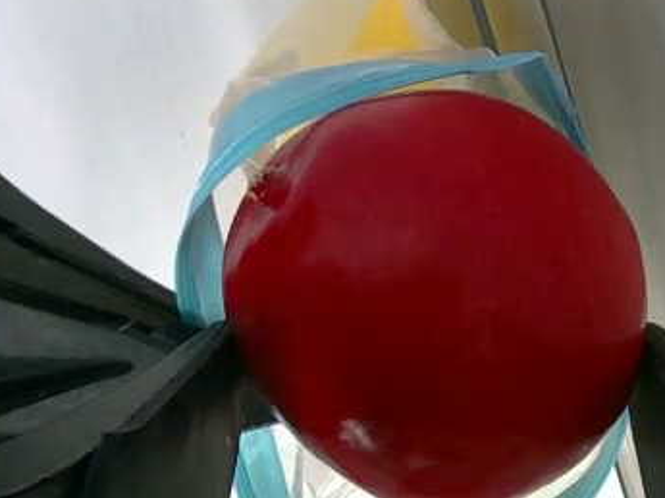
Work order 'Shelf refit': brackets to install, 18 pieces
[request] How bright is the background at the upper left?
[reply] Very bright, nearly white.
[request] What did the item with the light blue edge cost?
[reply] Can't tell from the photo.
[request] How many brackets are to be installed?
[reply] The work order lists 18 pieces.
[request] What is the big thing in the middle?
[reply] It's a shiny, dark red, rounded object that looks like a fruit.
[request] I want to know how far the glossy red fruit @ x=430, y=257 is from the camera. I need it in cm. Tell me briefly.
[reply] It's roughly 11.3 cm from the lens.
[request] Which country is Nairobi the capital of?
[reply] Kenya.
